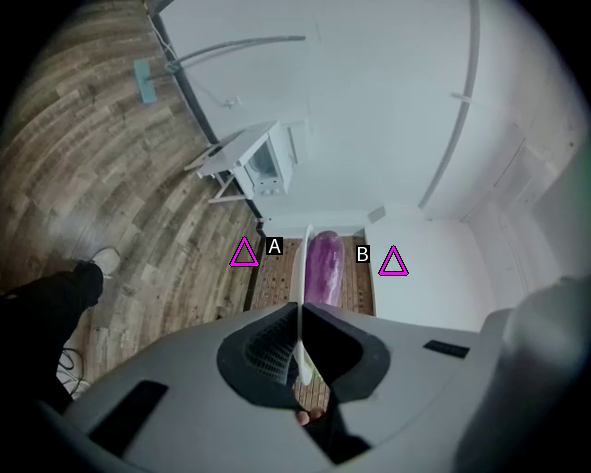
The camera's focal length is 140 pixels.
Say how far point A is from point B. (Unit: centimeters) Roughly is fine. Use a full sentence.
In the real scene, point A and point B are separated by 169 cm, point to point.
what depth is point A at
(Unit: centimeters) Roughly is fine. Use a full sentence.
Point A is at a depth of 159 cm.
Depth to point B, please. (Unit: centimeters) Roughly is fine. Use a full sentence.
The image puts point B at a depth of 131 cm.
